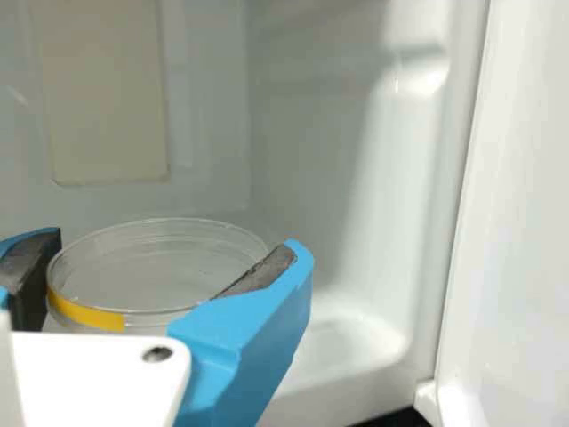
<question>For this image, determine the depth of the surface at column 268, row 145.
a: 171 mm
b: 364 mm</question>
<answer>b</answer>
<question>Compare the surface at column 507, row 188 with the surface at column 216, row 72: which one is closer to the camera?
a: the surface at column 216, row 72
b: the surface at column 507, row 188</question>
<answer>b</answer>
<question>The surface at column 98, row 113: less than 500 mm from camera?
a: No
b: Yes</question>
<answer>b</answer>
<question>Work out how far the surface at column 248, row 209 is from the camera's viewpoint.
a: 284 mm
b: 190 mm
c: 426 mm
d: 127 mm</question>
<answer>c</answer>
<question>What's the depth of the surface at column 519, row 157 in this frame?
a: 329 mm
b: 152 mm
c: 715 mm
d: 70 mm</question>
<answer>b</answer>
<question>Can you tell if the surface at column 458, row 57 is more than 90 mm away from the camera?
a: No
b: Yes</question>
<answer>b</answer>
